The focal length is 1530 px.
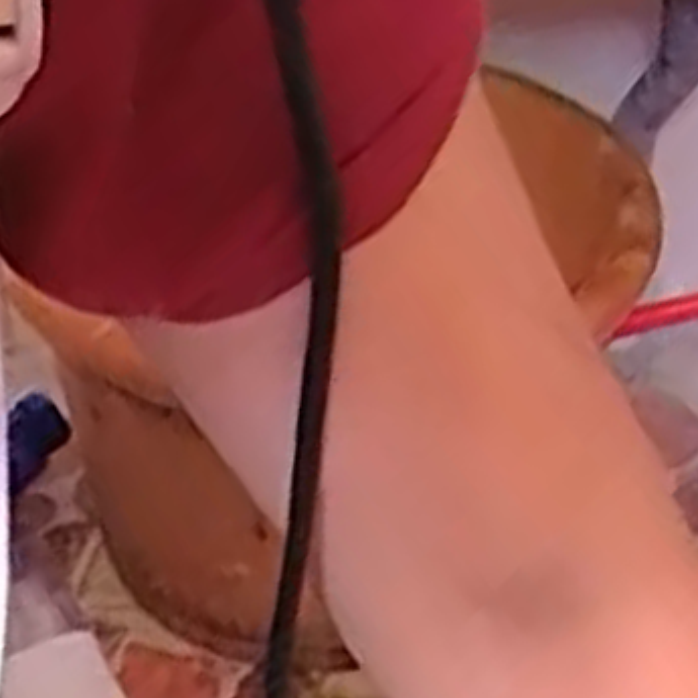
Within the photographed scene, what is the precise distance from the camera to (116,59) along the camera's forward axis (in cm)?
22.4

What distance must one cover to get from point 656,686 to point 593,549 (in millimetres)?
32

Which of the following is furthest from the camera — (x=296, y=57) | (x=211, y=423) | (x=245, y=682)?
(x=245, y=682)

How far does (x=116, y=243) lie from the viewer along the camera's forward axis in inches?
9.89

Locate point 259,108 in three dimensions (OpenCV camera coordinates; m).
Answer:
(-0.013, -0.036, 0.231)

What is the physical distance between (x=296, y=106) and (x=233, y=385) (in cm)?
7.1

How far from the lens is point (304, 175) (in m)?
0.243

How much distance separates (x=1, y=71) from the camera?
0.728 feet

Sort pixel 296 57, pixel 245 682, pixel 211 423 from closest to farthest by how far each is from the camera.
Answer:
pixel 296 57
pixel 211 423
pixel 245 682

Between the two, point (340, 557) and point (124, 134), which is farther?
point (340, 557)

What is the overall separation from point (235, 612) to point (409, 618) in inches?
22.61

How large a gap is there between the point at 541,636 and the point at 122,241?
12.6 cm

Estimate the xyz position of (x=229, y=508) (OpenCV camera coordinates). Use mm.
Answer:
(-64, 87, 855)

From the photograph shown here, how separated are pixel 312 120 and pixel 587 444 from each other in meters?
0.104

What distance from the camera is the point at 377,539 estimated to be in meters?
0.317

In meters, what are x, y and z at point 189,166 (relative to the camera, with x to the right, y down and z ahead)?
(-0.025, -0.028, 0.239)

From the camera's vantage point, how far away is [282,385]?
281 millimetres

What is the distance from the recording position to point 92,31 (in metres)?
0.221

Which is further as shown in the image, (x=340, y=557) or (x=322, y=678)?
(x=322, y=678)

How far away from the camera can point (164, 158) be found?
0.238 metres

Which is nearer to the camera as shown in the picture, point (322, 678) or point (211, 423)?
point (211, 423)

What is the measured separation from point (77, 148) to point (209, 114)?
2.1 cm

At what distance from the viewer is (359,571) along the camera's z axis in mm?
327
